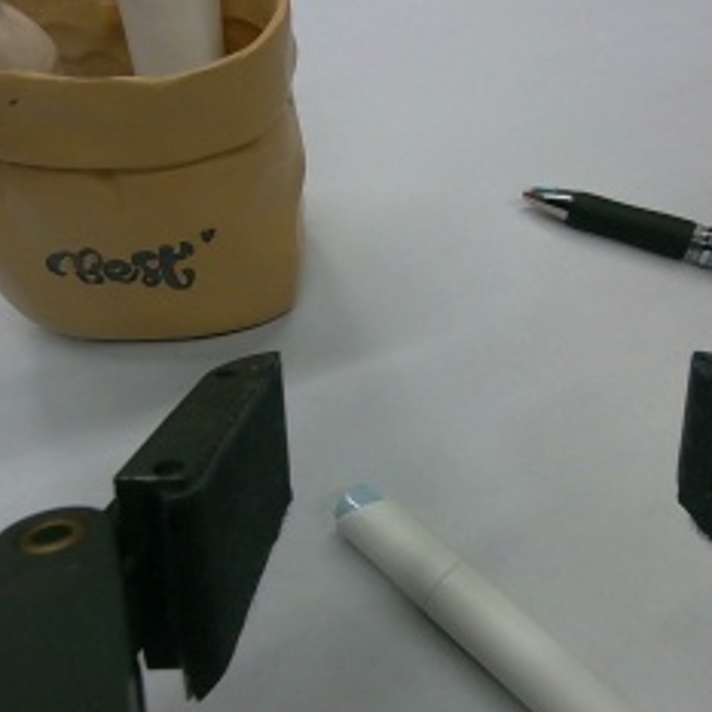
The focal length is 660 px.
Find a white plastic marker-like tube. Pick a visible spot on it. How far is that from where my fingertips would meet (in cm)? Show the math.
Where the fingertips would meet: pixel (490, 389), depth ≈ 11.2 cm
White plastic marker-like tube: pixel (472, 612), depth ≈ 13.0 cm
Forward = object depth - fingertip depth = 13.0 - 11.2 = 1.8 cm
Right of the fingertips ≈ -0.2 cm
Down from the fingertips ≈ 4.5 cm
Straight-line distance = sqrt(forward^2 + right^2 + down^2) = sqrt(1.8^2 + (-0.2)^2 + 4.5^2) = 4.9 cm
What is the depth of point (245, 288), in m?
0.17
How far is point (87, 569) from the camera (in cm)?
6.1
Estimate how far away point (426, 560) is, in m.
0.14
